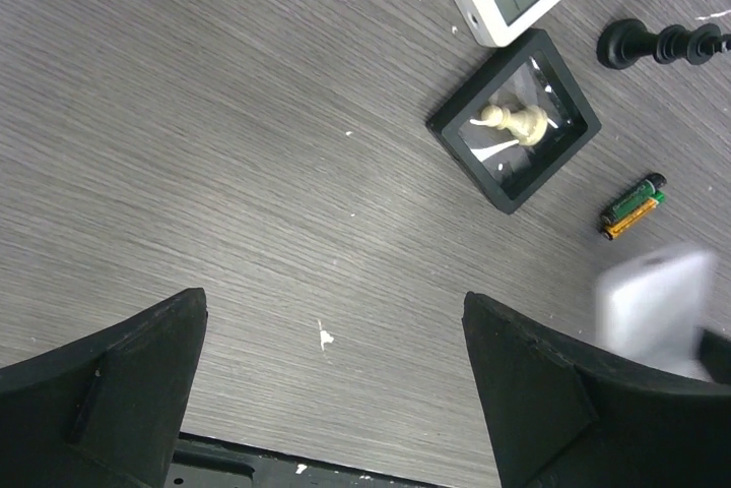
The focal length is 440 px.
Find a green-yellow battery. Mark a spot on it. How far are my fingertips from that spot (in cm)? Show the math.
Where the fingertips would meet: pixel (331, 299), depth ≈ 14.9 cm
Green-yellow battery: pixel (653, 183), depth ≈ 27.8 cm
Forward = object depth - fingertip depth = 27.8 - 14.9 = 12.9 cm
Right of the fingertips ≈ 20.3 cm
Down from the fingertips ≈ -5.8 cm
Distance = sqrt(forward^2 + right^2 + down^2) = sqrt(12.9^2 + 20.3^2 + (-5.8)^2) = 24.7 cm
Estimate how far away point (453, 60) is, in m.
0.22
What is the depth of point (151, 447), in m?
0.10
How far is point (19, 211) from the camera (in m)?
0.21
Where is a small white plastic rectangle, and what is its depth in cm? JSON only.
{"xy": [494, 33], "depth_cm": 20.4}
